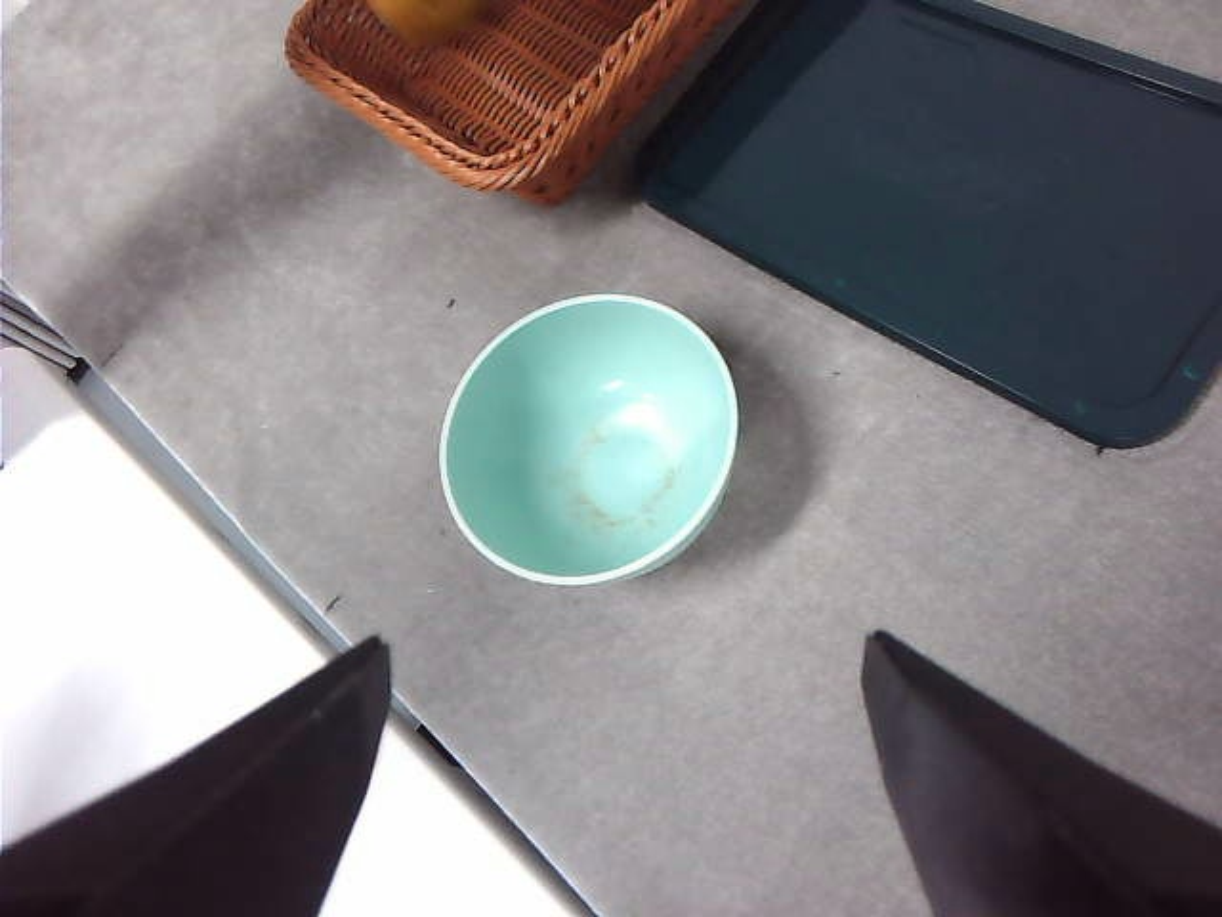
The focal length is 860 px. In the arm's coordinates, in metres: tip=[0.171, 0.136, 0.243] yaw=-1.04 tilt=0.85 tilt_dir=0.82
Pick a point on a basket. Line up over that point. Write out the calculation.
Basket: at (506, 79)
Spot straight below the gripper: (811, 782)
Gap right in the picture ~ -0.132 m
Gap up in the picture ~ 0.362 m
Picture right, in the arm's axes = (cos(yaw), sin(yaw)) = (cos(-1.04), sin(-1.04)) = (0.506, -0.862)
Picture up, in the arm's axes = (-sin(yaw), cos(yaw)) = (0.862, 0.506)
Move = gap right * picture right + gap up * picture up = -0.132 * (0.506, -0.862) + 0.362 * (0.862, 0.506) = (0.245, 0.297) m
New position = tip + move = (0.171, 0.136) + (0.245, 0.297) = (0.416, 0.433) m
Distance to move = sqrt(0.245**2 + 0.297**2) = 0.385 m
Lined up to begin with (within 0.02 m)? 0.385 >= 0.02, so no
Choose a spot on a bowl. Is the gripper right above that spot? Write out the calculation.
Bowl: at (589, 436)
Spot straight below the gripper: (811, 782)
Gap right in the picture ~ -0.085 m
Gap up in the picture ~ 0.146 m
Picture right, in the arm's axes = (cos(yaw), sin(yaw)) = (cos(-1.04), sin(-1.04)) = (0.506, -0.862)
Picture up, in the arm's axes = (-sin(yaw), cos(yaw)) = (0.862, 0.506)
Move = gap right * picture right + gap up * picture up = -0.085 * (0.506, -0.862) + 0.146 * (0.862, 0.506) = (0.083, 0.147) m
New position = tip + move = (0.171, 0.136) + (0.083, 0.147) = (0.254, 0.283) m
Distance to move = sqrt(0.083**2 + 0.147**2) = 0.169 m
Lined up (within 0.02 m)? 0.169 >= 0.02, so no
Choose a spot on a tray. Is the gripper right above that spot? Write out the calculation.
Tray: at (955, 191)
Spot straight below the gripper: (811, 782)
Gap right in the picture ~ 0.084 m
Gap up in the picture ~ 0.242 m
Picture right, in the arm's axes = (cos(yaw), sin(yaw)) = (cos(-1.04), sin(-1.04)) = (0.506, -0.862)
Picture up, in the arm's axes = (-sin(yaw), cos(yaw)) = (0.862, 0.506)
Move = gap right * picture right + gap up * picture up = 0.084 * (0.506, -0.862) + 0.242 * (0.862, 0.506) = (0.251, 0.050) m
New position = tip + move = (0.171, 0.136) + (0.251, 0.050) = (0.422, 0.186) m
Distance to move = sqrt(0.251**2 + 0.050**2) = 0.256 m
Lined up (within 0.02 m)? 0.256 >= 0.02, so no
